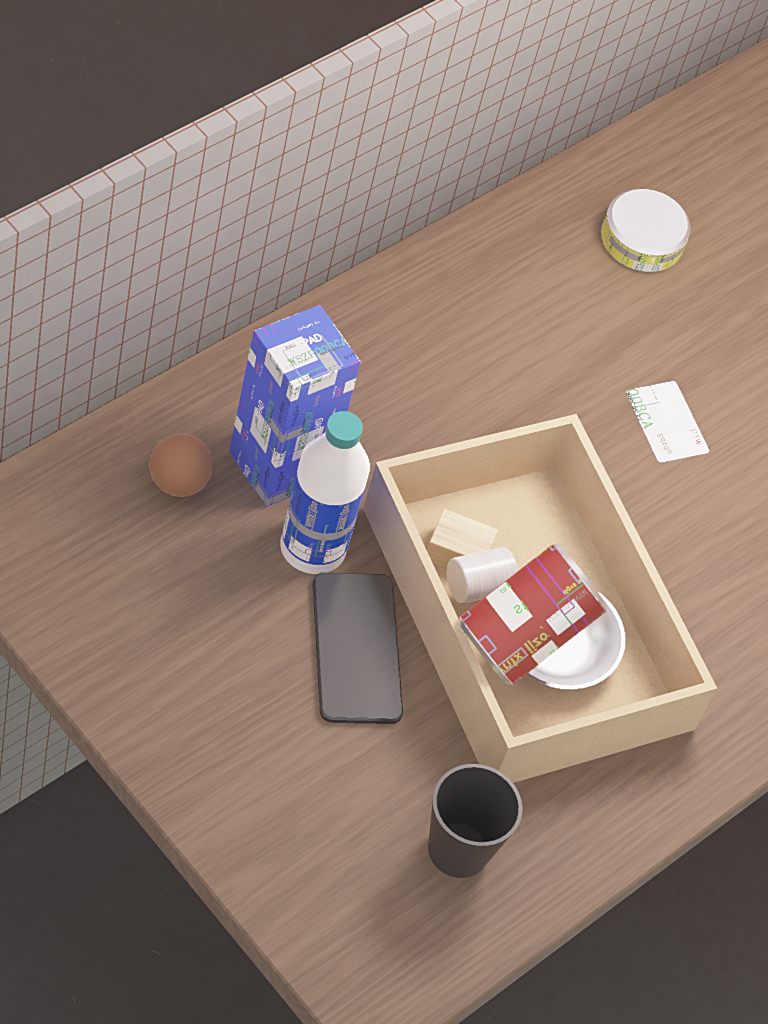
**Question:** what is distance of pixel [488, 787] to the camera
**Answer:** around 2.15 meters

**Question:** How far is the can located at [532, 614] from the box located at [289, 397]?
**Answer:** around 0.28 meters

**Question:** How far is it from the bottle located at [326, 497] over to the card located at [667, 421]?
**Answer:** around 0.42 meters

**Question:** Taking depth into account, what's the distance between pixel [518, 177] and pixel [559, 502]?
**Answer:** around 0.40 meters

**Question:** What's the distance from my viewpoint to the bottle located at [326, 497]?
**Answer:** around 2.21 meters

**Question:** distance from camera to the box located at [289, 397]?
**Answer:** around 2.20 meters

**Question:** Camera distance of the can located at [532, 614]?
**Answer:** around 2.17 meters

